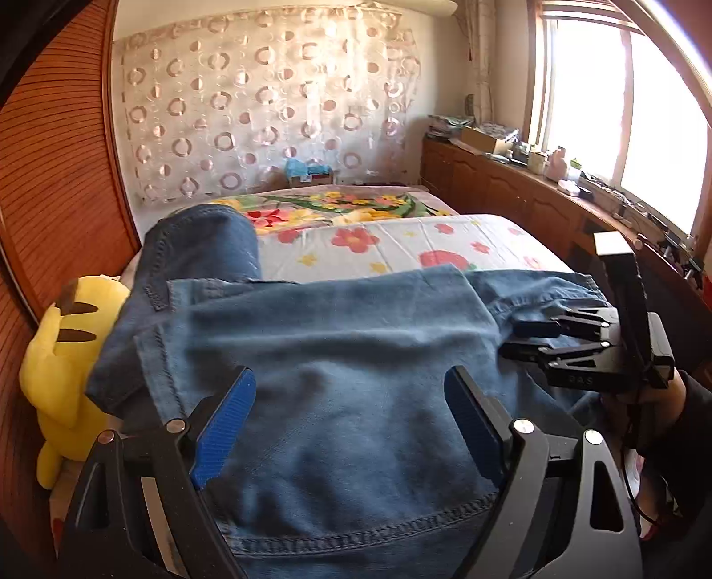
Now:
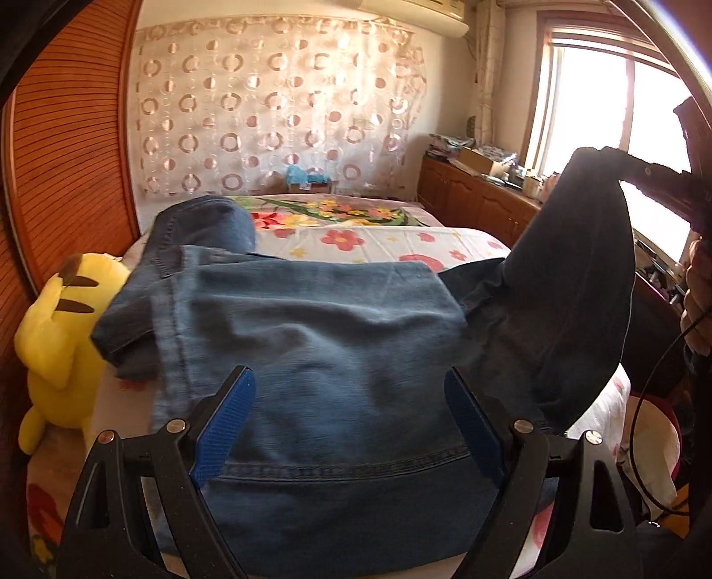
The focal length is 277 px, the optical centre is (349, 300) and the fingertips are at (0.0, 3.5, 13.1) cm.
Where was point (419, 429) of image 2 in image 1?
[448, 474]
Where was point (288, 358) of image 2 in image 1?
[308, 407]
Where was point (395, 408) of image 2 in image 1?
[424, 450]
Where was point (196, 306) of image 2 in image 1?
[192, 354]
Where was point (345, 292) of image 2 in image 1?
[368, 314]
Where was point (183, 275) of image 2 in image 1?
[172, 321]
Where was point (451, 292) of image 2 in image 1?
[483, 301]
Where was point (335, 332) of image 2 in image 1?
[361, 366]
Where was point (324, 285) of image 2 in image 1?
[342, 309]
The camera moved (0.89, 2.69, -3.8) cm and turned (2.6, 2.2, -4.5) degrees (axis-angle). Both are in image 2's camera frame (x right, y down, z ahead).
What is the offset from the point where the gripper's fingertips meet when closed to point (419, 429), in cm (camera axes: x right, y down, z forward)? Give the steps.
Same point in image 1: (448, 474)
Lens distortion: too large to triangulate
Estimated depth ≈ 16.3 cm
Right of the camera ≈ 4.6 cm
Down from the camera ≈ 8.4 cm
From the fingertips = (right, down, depth) - fingertips = (4.6, 8.4, 16.3) - (0.0, 3.5, 13.1) = (4.6, 4.9, 3.2) cm
Between the fingers? no
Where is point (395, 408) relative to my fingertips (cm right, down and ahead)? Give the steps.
Same point in image 1: (424, 450)
Lens distortion: too large to triangulate
Estimated depth ≈ 17.5 cm
Right of the camera ≈ 3.1 cm
Down from the camera ≈ 7.3 cm
From the fingertips = (right, down, depth) - fingertips = (3.1, 7.3, 17.5) - (0.0, 3.5, 13.1) = (3.1, 3.8, 4.4) cm
Between the fingers? no
